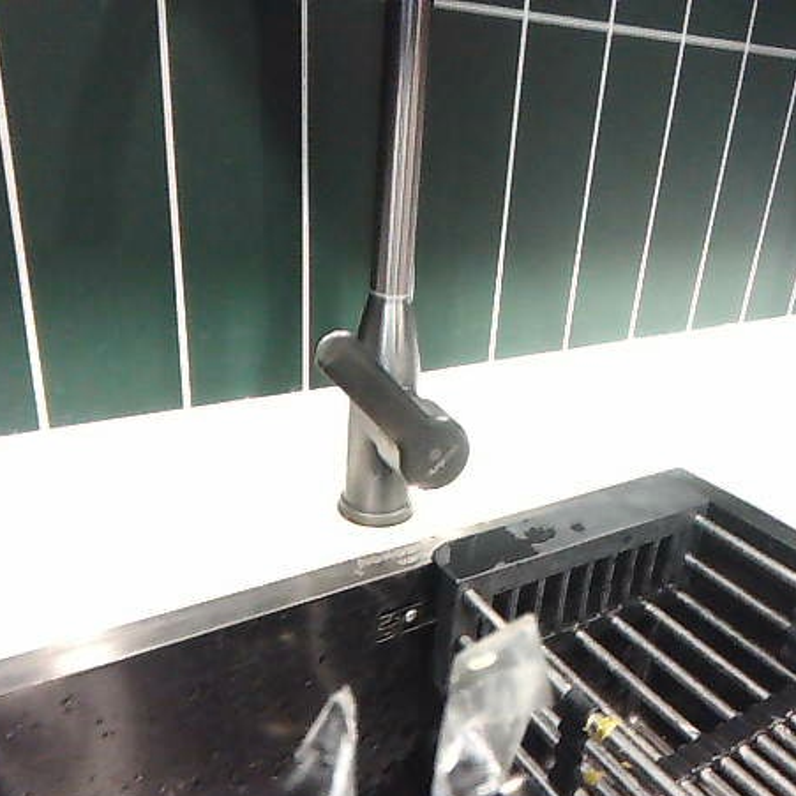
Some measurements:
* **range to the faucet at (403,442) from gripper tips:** 12.5 inches
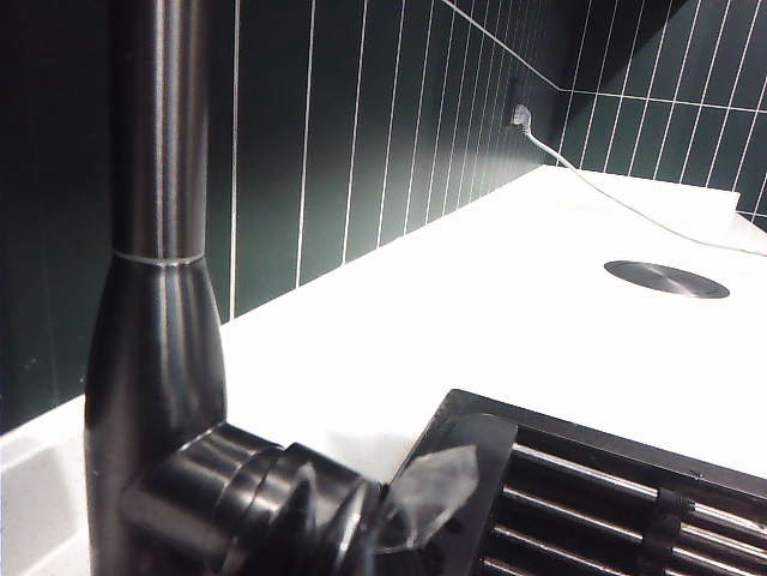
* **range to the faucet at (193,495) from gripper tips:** 2.8 inches
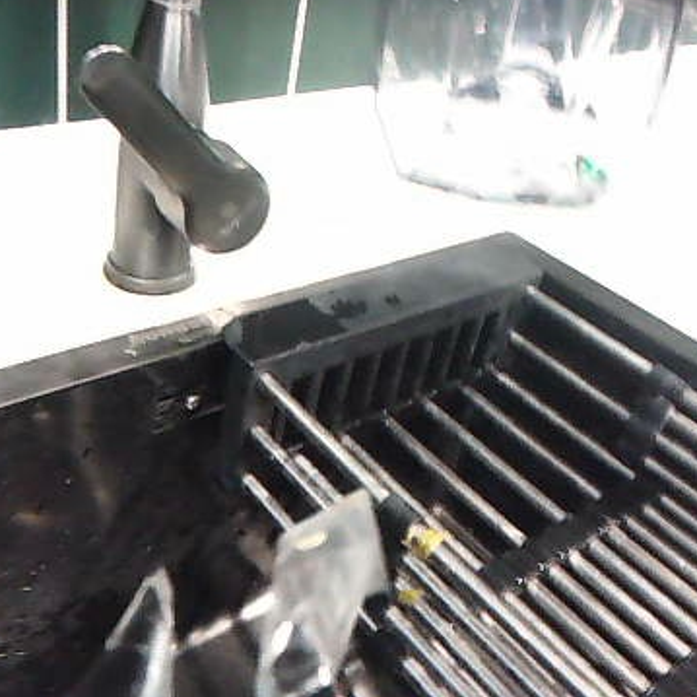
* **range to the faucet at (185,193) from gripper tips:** 10.8 inches
